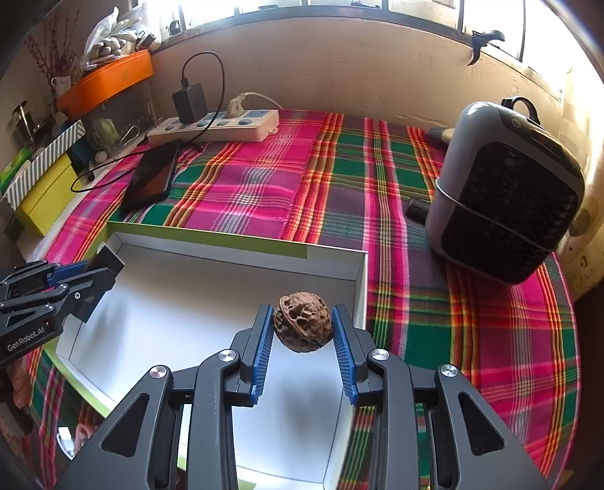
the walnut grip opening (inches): 1
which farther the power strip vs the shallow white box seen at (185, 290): power strip
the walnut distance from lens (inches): 4
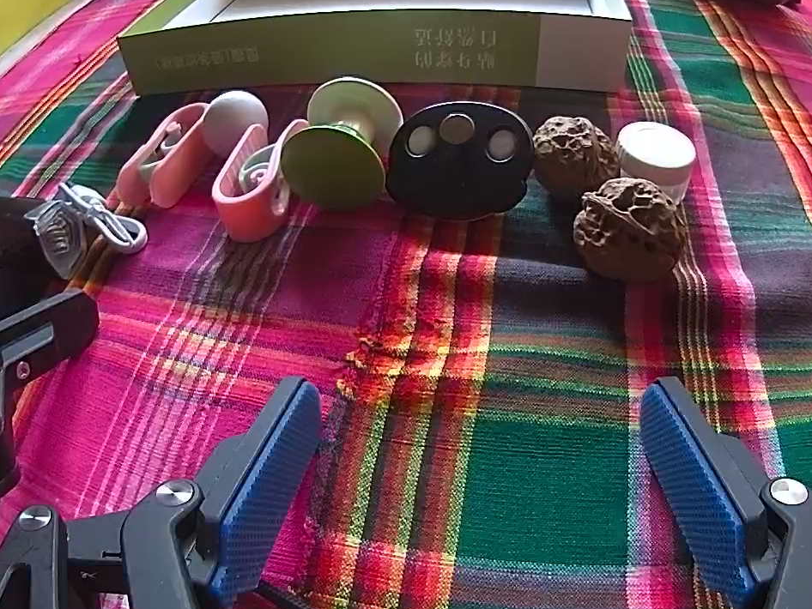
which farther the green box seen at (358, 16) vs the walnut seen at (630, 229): green box
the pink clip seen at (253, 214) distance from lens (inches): 6
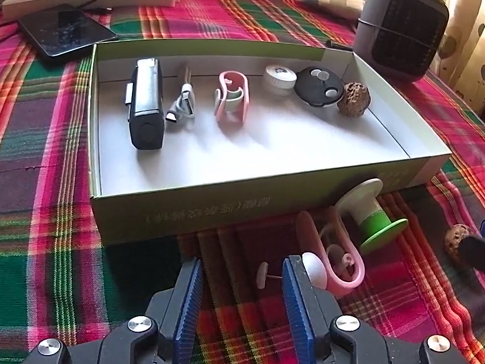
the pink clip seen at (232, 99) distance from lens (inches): 8
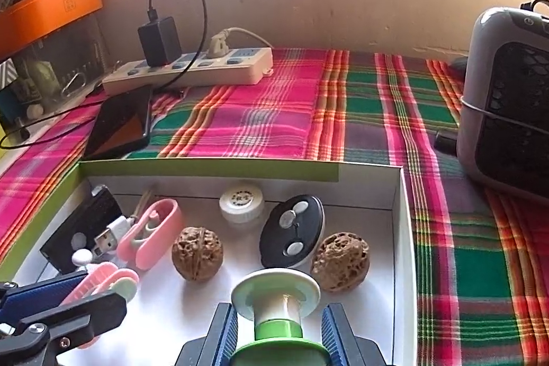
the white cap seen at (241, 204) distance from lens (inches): 8
